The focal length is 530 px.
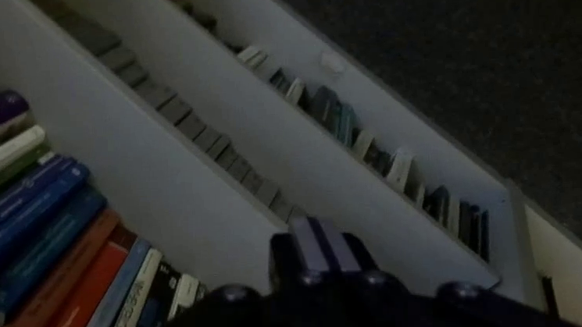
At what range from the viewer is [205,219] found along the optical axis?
62.3 cm

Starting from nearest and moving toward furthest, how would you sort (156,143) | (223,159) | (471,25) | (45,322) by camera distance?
(45,322) → (156,143) → (223,159) → (471,25)

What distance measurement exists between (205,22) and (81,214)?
30.94 inches

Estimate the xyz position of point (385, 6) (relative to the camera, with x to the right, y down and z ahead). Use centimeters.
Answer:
(20.6, -35.2, 127.3)

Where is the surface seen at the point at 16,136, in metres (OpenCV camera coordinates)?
(-0.346, -0.035, 0.636)

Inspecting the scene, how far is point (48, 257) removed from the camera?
0.535 m

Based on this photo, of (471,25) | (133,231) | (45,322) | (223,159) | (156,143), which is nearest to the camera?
(45,322)

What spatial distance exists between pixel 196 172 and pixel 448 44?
83.2 cm

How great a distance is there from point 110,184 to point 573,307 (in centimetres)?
106.6

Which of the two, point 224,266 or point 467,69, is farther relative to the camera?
point 467,69

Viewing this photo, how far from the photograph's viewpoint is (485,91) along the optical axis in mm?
1263

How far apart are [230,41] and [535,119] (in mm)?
699

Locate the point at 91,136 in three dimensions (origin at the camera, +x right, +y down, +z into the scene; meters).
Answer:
(-0.248, -0.034, 0.641)

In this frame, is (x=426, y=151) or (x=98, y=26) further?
(x=426, y=151)

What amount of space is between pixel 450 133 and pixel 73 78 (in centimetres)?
92.5

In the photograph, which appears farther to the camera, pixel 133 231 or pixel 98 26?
pixel 98 26

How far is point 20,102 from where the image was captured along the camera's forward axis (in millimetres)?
645

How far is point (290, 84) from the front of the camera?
4.142 ft

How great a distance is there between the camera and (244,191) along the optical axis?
61.4cm

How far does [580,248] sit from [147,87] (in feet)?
3.161

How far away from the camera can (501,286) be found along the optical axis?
880mm

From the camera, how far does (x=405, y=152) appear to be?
125.5 cm

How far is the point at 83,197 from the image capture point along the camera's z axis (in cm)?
63.2
